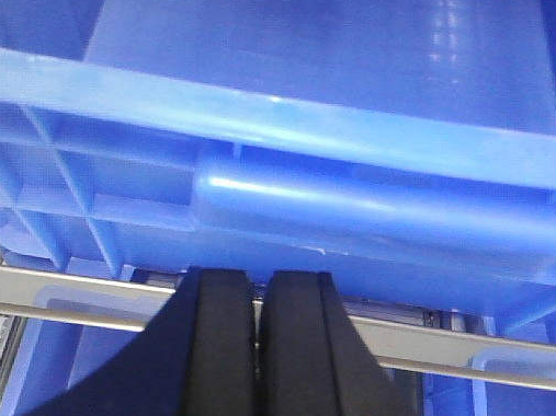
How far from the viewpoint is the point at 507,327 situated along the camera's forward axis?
0.282 meters

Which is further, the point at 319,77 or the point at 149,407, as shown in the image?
the point at 319,77

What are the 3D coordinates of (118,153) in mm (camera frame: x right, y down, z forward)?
(-49, -17, 163)

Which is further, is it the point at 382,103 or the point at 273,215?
the point at 382,103

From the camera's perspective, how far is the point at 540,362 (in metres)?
0.307

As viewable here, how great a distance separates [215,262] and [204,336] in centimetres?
16.6

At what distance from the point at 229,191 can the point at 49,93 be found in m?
0.054

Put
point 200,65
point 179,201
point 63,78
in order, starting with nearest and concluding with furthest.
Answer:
point 63,78, point 179,201, point 200,65

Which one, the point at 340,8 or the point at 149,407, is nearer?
the point at 149,407

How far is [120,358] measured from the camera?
0.084 m

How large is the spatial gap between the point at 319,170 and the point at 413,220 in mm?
31

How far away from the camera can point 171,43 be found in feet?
1.144

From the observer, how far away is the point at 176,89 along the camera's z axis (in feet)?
0.458

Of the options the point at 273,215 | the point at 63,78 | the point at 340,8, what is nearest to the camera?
the point at 63,78

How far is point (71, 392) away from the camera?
7.5 centimetres

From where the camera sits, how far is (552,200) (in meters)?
0.159

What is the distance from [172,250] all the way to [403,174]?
0.438 ft

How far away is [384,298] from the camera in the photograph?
0.285m

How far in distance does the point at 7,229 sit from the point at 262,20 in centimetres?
21.4

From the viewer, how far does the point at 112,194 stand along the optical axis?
0.207m

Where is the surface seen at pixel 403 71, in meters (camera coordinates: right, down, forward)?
(0.082, -0.090, 0.362)

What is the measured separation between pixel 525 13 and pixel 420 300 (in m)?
0.243

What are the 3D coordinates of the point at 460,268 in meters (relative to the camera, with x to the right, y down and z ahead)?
(0.057, 0.019, 0.177)
